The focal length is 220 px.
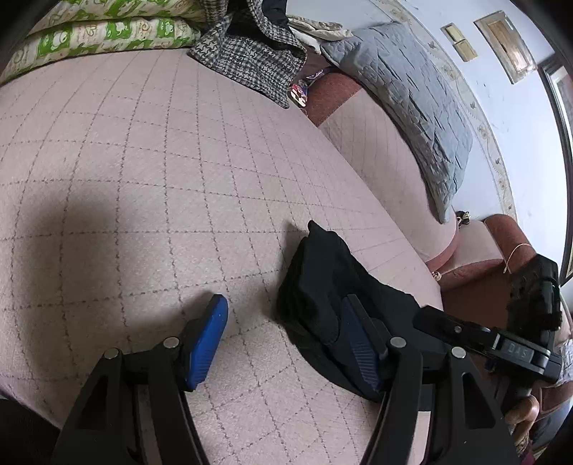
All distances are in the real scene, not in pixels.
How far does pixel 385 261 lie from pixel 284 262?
0.264 meters

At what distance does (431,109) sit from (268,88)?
474mm

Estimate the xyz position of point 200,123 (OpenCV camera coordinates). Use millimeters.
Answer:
(-87, -121, 195)

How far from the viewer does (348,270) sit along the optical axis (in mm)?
222

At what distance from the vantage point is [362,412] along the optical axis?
159 millimetres

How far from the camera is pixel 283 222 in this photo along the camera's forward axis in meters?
0.215

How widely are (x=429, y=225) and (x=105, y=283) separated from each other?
0.804 meters

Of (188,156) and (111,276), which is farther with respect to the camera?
(188,156)

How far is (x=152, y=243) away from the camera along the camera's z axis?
4.39 inches

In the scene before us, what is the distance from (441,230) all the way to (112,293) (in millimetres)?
854

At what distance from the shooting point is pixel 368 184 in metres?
0.606

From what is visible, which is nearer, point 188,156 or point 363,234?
point 188,156

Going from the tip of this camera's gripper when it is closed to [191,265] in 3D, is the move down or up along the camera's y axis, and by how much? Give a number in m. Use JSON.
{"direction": "up", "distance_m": 0.019}

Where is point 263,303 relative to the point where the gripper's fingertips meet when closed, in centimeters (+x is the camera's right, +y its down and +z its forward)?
(-1.5, 1.0, 2.1)

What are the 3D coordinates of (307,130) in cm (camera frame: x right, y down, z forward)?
(5.0, -23.9, 43.3)

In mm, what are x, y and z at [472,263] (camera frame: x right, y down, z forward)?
(787, 96, 671)

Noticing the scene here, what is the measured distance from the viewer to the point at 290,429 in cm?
10.9

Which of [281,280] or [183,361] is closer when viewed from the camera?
[183,361]

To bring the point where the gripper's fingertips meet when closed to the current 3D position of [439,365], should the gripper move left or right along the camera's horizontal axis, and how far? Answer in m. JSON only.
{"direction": "right", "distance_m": 0.057}

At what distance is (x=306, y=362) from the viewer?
0.150 metres

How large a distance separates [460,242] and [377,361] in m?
1.025

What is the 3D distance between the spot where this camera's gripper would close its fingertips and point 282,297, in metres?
0.036

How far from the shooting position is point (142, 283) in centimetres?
9.7

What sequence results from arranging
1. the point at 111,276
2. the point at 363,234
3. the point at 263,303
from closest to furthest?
the point at 111,276 → the point at 263,303 → the point at 363,234

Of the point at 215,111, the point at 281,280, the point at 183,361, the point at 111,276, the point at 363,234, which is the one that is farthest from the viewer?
the point at 363,234

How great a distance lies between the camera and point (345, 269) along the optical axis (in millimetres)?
220

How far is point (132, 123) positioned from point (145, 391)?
0.626ft
